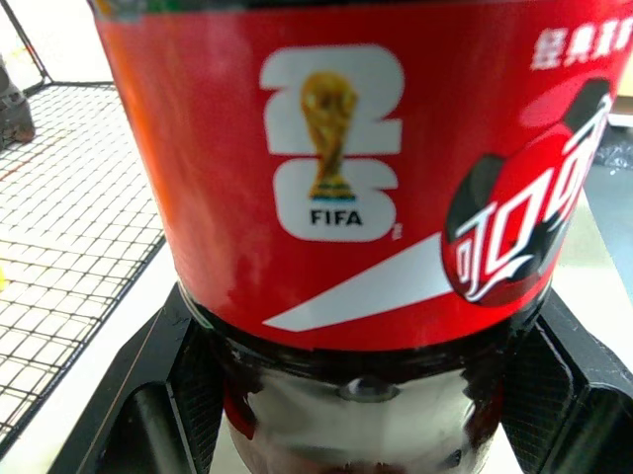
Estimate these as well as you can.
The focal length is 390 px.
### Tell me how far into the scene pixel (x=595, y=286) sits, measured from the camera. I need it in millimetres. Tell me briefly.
Pixel (x=595, y=286) has a depth from the camera of 170 mm.

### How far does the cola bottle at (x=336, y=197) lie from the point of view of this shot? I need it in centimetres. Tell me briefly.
The estimated depth of the cola bottle at (x=336, y=197) from the camera is 4.5 cm.

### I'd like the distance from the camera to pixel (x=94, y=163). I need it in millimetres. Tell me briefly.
In camera coordinates, pixel (x=94, y=163) has a depth of 291 mm.

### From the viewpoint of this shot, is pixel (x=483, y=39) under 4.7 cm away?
Yes.

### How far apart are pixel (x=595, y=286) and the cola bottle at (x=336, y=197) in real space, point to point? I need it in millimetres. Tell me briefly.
The direct distance between pixel (x=595, y=286) and the cola bottle at (x=336, y=197) works out to 175 mm.

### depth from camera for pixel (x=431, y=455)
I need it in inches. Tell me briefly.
Measured from the camera, pixel (x=431, y=455) is 2.5 in away.

